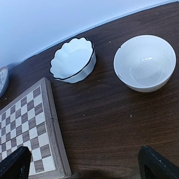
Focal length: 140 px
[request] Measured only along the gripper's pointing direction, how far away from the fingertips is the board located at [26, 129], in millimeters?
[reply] 199 millimeters
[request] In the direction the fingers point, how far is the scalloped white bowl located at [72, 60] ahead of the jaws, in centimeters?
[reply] 32.9 centimeters
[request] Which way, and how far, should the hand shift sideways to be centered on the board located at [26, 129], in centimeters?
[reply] left: 15.7 centimeters
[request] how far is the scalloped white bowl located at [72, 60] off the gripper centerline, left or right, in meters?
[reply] left: 0.032 meters
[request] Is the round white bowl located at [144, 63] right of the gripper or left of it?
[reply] right
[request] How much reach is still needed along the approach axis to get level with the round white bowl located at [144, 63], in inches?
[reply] 7.6 inches
